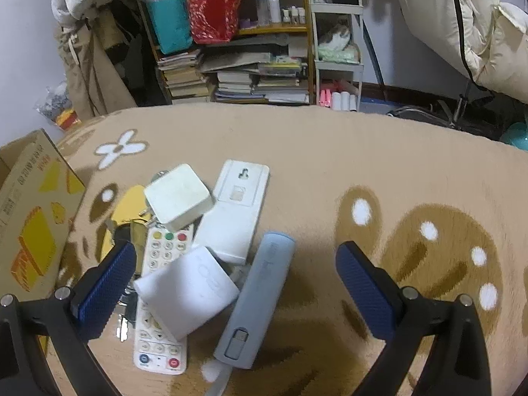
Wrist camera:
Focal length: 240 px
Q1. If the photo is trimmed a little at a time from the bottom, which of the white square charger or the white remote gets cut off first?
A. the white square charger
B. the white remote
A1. B

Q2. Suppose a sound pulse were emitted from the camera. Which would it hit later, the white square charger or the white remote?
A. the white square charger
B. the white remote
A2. A

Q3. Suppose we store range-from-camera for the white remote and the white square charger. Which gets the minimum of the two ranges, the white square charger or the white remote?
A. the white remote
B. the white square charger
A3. A

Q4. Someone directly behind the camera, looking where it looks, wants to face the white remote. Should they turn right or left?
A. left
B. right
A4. A

